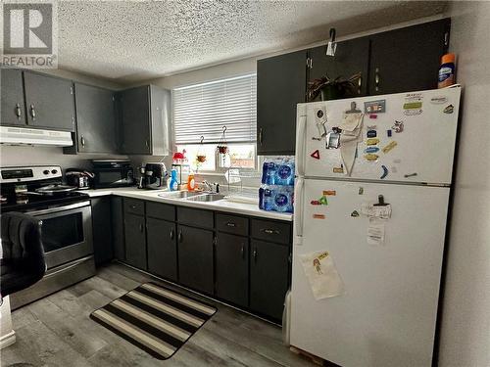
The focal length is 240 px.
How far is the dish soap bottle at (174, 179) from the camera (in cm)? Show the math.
Edges: (175, 169), (172, 190)
True size ≈ 26.3 cm
Size in pixels = √((175 − 172)² + (190 − 169)²) = 21 px
Depth = focal length × true size ÷ size in pixels = 240 × 26.3 ÷ 21 = 300.6 cm
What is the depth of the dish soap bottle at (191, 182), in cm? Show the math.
Edges: (190, 173), (190, 191)
True size ≈ 20.9 cm
Size in pixels = 191 − 173 = 18 px
Depth = focal length × true size ÷ size in pixels = 240 × 20.9 ÷ 18 = 278.7 cm
